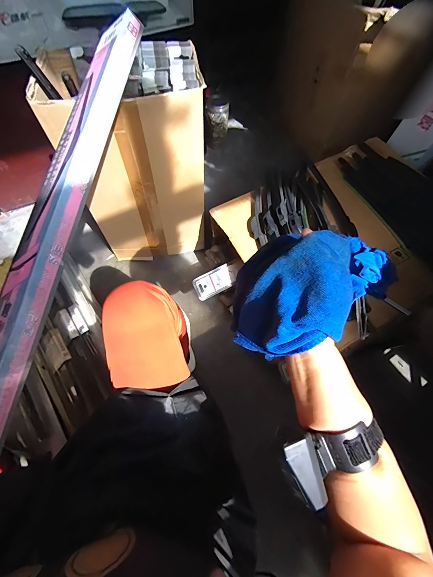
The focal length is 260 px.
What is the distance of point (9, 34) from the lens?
758 millimetres

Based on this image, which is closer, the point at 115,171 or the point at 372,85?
the point at 115,171

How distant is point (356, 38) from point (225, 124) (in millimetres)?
545

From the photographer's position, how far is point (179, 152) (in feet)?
2.070

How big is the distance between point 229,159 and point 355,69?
22.73 inches

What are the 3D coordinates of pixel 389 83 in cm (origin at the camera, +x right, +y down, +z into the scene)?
(57.0, -67.9, 87.1)

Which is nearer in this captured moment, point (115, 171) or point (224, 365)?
point (115, 171)

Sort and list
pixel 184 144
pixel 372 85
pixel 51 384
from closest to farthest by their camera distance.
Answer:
pixel 184 144
pixel 51 384
pixel 372 85

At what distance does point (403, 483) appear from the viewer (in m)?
0.238

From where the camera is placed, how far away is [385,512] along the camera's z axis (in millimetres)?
230

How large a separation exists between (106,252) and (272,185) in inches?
25.51

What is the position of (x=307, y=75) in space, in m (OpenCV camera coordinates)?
(0.359, -0.841, 1.039)

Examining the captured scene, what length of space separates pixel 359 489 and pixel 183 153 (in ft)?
2.225

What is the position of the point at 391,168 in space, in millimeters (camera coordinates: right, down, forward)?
(578, -395, 870)

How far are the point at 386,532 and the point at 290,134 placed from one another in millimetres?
1294

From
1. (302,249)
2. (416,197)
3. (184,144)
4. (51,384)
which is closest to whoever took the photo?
(302,249)

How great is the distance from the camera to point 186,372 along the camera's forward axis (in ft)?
1.450

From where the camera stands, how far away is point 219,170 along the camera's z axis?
1.232m

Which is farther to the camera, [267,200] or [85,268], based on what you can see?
[85,268]

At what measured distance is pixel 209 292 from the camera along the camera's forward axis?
2.664 ft

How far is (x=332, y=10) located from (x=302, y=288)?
1187 millimetres

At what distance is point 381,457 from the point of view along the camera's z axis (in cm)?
24.2

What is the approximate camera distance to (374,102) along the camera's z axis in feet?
3.010
